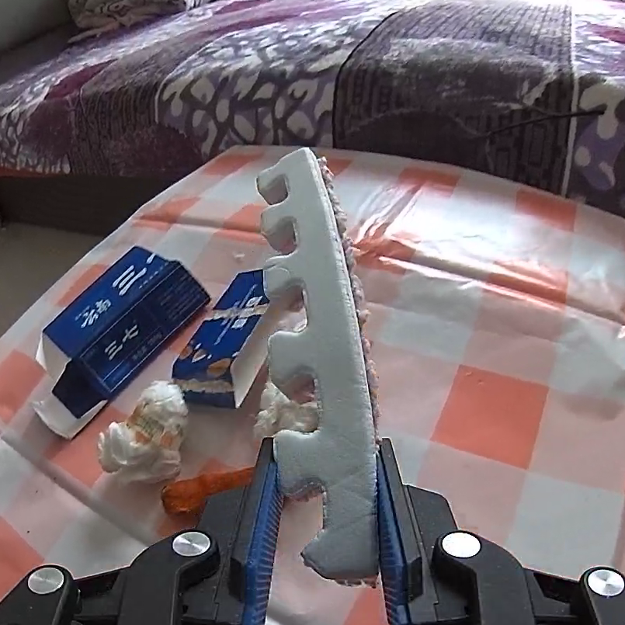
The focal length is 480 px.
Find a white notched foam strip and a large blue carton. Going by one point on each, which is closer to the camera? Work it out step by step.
White notched foam strip: pixel (335, 459), depth ≈ 10.7 cm
Large blue carton: pixel (119, 322), depth ≈ 30.4 cm
Comparison: 10.7 < 30.4
Closer: white notched foam strip
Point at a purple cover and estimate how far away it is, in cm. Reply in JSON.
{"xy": [590, 98], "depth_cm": 38.2}
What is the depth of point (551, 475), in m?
0.23
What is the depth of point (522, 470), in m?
0.23
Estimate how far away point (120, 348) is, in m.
0.30
